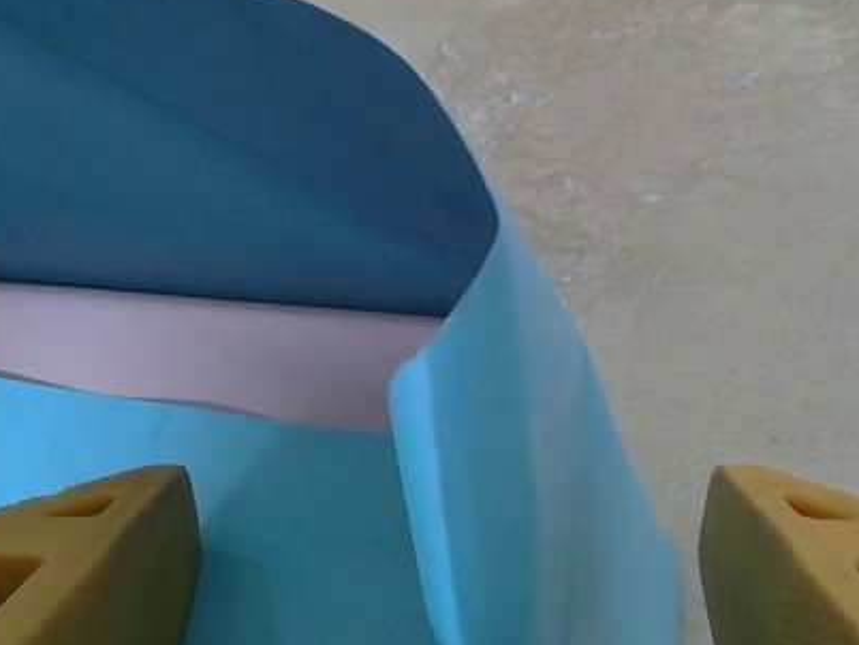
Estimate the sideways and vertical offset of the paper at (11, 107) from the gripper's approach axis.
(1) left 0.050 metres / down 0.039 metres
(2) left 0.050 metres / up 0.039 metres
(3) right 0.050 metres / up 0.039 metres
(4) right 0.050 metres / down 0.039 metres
2
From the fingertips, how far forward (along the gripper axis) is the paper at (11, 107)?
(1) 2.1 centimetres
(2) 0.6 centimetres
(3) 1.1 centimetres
1
